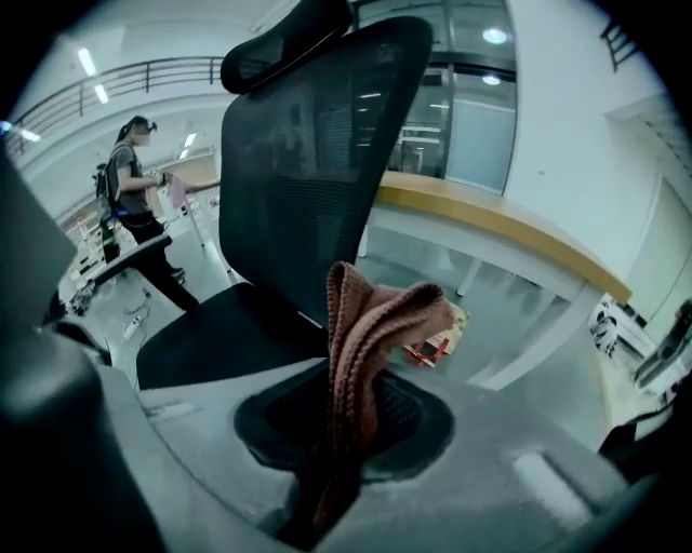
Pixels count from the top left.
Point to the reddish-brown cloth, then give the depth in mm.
<373, 325>, 78 mm
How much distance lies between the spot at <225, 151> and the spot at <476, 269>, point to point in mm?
1362 mm.
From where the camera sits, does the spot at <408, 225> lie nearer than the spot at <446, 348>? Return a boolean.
True
